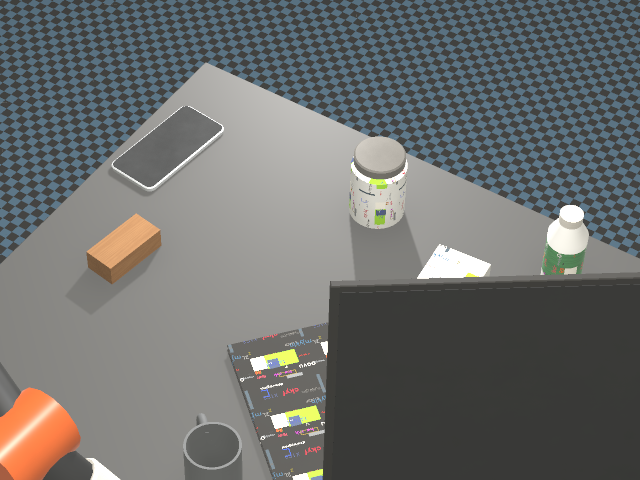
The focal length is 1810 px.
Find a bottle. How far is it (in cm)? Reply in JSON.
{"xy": [566, 243], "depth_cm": 225.9}
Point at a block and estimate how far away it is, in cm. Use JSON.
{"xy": [124, 248], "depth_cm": 231.5}
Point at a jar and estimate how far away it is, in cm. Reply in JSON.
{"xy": [378, 182], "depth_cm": 231.9}
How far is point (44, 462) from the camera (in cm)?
176.1
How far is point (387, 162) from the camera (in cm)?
231.9
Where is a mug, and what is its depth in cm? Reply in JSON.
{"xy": [212, 451], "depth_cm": 208.9}
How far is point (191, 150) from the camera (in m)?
2.47
